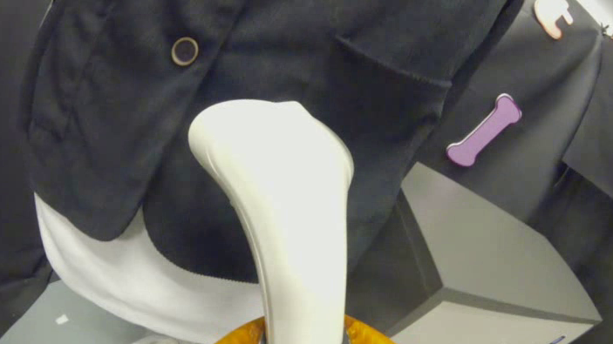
<question>Which is nearer to the camera, would you say: the smooth white plastic garment steamer @ (289, 237) or the dark short-sleeved buttoned jacket @ (267, 37)?
A: the smooth white plastic garment steamer
B: the dark short-sleeved buttoned jacket</question>
<answer>A</answer>
<question>Find the depth of the round brown button @ (185, 50).
A: 4.0 in
B: 6.5 in
C: 2.4 in</question>
<answer>B</answer>
<question>What's the depth of the chest pocket @ (393, 76) in this frame?
A: 14.4 in
B: 6.9 in
C: 30.2 in</question>
<answer>B</answer>
<question>Which sits further from the lens, the point at (390, 241) or the point at (520, 115)?
A: the point at (520, 115)
B: the point at (390, 241)</question>
<answer>A</answer>
<question>Straight-line distance, the round brown button @ (185, 50) to the point at (418, 95)?
A: 13.4 in
B: 6.3 in</question>
<answer>B</answer>
<question>What's the distance from my viewpoint to the point at (89, 95)?
A: 2.0 in
B: 6.7 in
C: 3.7 in
D: 1.1 in</question>
<answer>B</answer>
